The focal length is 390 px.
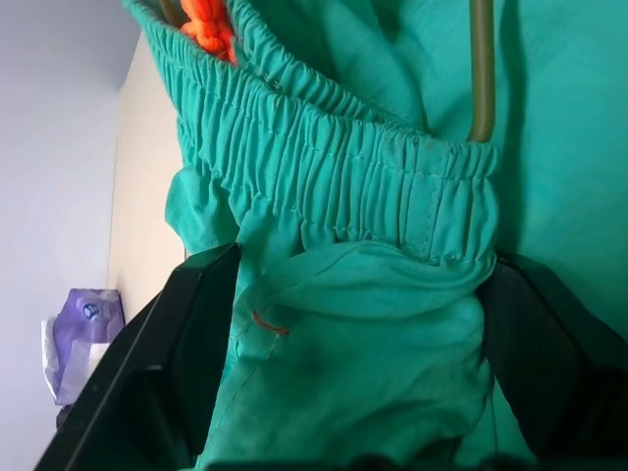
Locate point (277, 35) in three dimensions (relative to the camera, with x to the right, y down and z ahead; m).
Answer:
(-0.010, -0.060, 0.113)

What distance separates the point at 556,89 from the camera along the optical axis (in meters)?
0.082

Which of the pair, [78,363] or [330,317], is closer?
[330,317]

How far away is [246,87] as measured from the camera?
0.094 meters

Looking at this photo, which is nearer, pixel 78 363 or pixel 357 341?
pixel 357 341

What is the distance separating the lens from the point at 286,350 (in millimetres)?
97

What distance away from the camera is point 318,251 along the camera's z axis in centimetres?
9.4

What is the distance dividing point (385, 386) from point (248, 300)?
41 millimetres

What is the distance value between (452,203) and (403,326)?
3.1 centimetres

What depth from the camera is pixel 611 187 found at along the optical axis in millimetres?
76

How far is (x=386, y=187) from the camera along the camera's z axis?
8.7cm

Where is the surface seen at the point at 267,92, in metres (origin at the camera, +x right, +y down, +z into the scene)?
(-0.011, -0.035, 0.092)

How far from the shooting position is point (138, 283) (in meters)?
0.418

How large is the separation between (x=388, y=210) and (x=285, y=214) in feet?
0.087

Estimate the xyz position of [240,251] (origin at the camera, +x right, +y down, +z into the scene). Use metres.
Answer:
(-0.019, 0.004, 0.104)

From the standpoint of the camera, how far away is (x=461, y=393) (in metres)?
0.088

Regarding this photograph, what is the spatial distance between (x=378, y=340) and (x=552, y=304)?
0.039 meters

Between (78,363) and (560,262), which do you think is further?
(78,363)

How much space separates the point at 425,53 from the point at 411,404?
0.299 ft

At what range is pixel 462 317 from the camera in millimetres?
87
